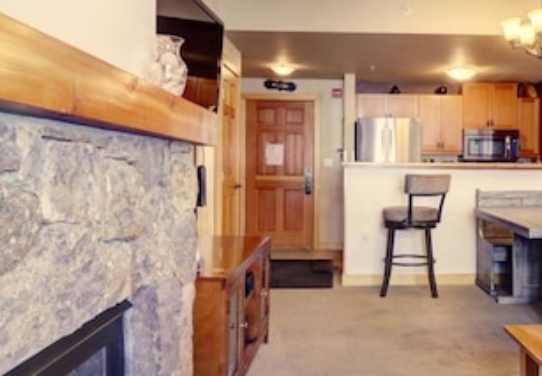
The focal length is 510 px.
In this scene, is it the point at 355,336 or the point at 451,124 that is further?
the point at 451,124

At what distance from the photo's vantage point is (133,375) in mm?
1493

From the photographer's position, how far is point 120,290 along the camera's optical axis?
4.40 feet

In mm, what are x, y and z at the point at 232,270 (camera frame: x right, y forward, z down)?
(-138, 2062, 325)

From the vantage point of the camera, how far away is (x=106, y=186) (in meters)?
1.23

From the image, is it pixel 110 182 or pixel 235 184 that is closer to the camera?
pixel 110 182

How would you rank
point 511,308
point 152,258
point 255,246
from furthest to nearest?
point 511,308
point 255,246
point 152,258

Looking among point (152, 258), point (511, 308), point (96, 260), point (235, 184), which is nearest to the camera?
point (96, 260)

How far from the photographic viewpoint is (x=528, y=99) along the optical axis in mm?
6310

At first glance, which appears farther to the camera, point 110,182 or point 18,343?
point 110,182

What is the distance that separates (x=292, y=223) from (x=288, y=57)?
7.50 feet

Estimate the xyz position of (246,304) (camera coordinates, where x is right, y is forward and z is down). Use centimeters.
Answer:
(-10, 251, 56)

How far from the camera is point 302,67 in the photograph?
5.90 metres

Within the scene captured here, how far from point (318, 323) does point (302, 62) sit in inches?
126

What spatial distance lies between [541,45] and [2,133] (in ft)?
11.6

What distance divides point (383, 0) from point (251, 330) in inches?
118

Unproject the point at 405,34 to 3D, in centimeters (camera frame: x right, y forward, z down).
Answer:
(116, 428, -132)

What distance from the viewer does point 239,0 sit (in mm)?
4390

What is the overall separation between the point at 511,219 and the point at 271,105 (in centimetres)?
417

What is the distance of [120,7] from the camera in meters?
1.44

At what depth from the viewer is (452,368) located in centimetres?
247

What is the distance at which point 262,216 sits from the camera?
682 centimetres

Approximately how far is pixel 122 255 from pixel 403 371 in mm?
1703
